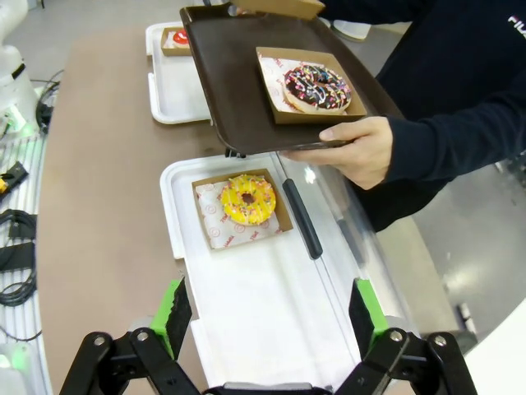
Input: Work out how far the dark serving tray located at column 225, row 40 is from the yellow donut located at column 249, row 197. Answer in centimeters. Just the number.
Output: 27.3
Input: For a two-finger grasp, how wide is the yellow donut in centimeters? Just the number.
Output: 9.4
